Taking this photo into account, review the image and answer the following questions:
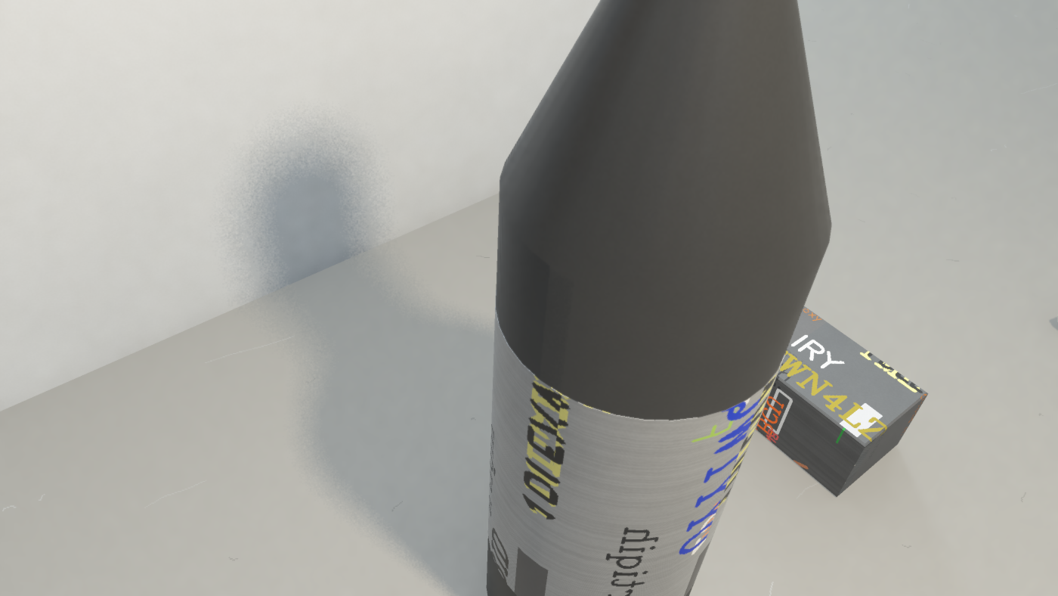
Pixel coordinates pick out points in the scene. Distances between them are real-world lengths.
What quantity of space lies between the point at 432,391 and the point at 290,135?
135mm

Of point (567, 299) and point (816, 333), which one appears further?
point (816, 333)

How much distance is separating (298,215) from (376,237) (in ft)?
0.18

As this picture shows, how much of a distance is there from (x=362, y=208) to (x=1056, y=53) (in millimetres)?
595

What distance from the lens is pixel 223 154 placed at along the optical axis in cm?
36.0

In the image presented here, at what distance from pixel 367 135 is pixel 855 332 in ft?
0.88

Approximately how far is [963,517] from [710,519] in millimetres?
176

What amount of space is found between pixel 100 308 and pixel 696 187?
0.31 metres

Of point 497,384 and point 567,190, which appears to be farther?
point 497,384

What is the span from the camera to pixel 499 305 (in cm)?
20.2

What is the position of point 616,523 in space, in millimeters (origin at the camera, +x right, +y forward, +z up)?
(23, 217, -60)

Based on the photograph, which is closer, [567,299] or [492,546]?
[567,299]

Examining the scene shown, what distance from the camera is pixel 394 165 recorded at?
0.43 m

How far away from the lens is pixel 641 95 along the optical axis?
150 millimetres

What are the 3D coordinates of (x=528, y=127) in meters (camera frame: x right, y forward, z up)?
(0.000, 0.180, 0.038)

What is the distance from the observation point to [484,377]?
0.39 meters

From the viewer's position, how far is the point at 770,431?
367mm

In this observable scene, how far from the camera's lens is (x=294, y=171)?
389 mm

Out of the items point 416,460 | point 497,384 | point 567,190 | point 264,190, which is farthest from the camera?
point 264,190

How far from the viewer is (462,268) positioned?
44.5 cm

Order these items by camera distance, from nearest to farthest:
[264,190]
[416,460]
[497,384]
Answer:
[497,384] < [416,460] < [264,190]

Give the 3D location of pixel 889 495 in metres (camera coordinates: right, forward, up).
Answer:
(0.155, 0.353, -0.085)

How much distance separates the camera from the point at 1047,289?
45.7cm
